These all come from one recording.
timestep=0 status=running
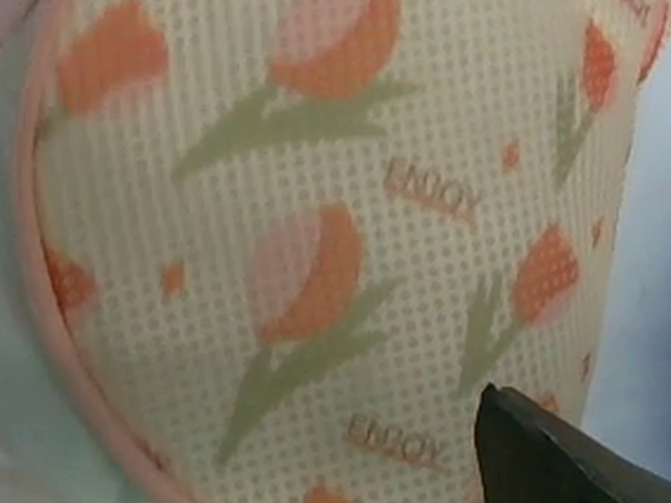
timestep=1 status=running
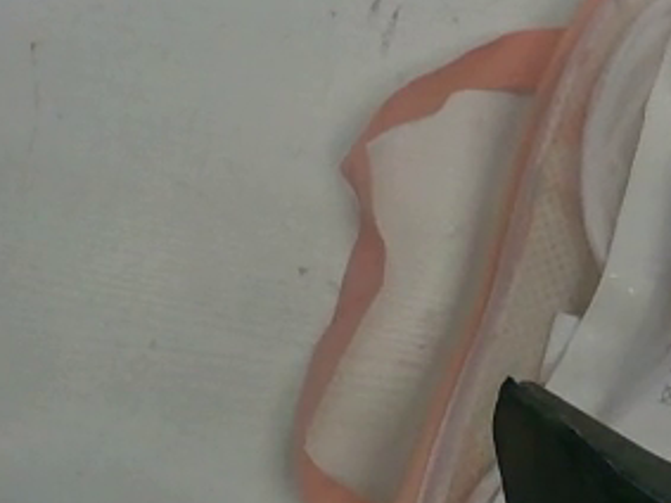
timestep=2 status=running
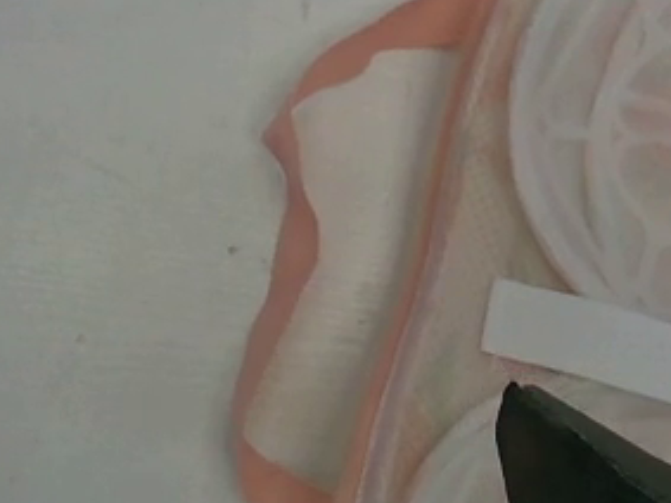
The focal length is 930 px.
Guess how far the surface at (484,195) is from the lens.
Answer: Roughly 275 mm.
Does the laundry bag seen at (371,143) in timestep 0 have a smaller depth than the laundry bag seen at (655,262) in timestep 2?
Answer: Yes.
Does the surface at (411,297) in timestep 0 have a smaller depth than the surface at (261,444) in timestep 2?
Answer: Yes.
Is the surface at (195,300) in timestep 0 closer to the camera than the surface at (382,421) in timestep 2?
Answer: Yes.
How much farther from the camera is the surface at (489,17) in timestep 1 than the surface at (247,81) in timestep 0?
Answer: 171 mm.
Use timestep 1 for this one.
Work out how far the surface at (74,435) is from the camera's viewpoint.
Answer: Roughly 298 mm.
